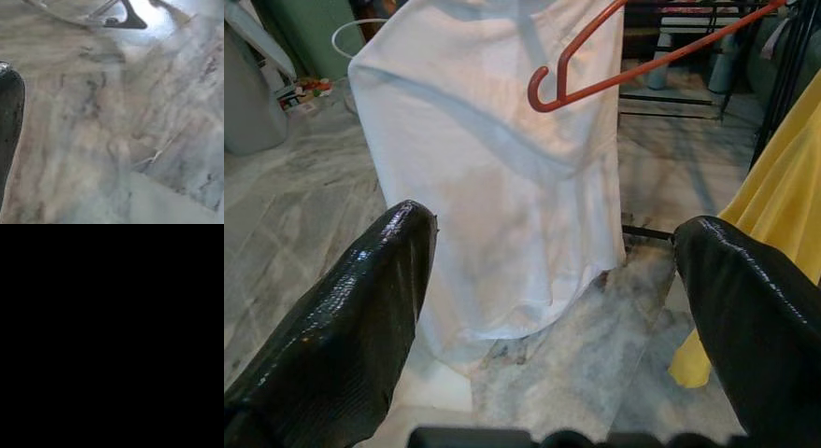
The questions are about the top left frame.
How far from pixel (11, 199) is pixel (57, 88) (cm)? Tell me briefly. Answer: Pixel (57, 88) and pixel (11, 199) sit about 41.1 centimeters from each other.
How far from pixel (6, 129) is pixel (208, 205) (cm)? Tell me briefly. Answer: Pixel (208, 205) and pixel (6, 129) sit about 96.5 centimeters from each other.
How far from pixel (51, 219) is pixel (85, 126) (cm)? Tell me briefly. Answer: Pixel (85, 126) and pixel (51, 219) sit about 29.8 centimeters from each other.
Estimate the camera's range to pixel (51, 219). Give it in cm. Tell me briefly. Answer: Pixel (51, 219) sits 100.0 centimeters from the camera.
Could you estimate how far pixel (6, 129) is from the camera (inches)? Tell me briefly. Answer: The distance from the camera to pixel (6, 129) is 3.7 inches.
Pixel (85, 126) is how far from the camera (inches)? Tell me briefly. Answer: The camera is separated from pixel (85, 126) by 47.7 inches.
